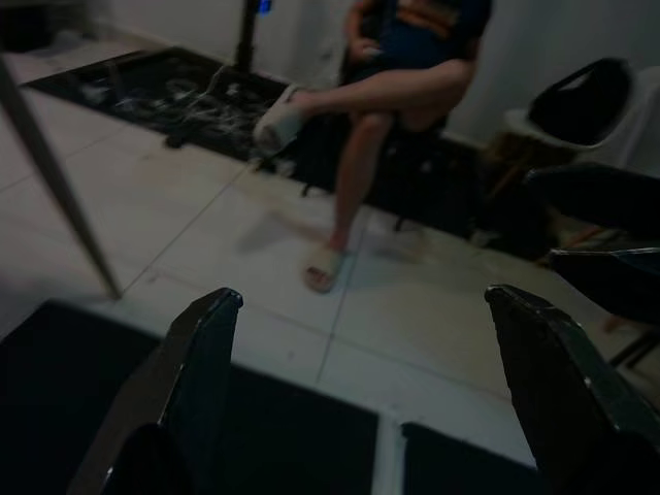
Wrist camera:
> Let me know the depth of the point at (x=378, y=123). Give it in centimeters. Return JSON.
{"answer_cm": 111.5}
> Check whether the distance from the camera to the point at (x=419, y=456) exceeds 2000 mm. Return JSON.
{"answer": false}
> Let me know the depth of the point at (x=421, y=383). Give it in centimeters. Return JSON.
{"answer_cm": 105.5}
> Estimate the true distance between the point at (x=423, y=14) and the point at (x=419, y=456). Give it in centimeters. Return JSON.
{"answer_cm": 127.9}
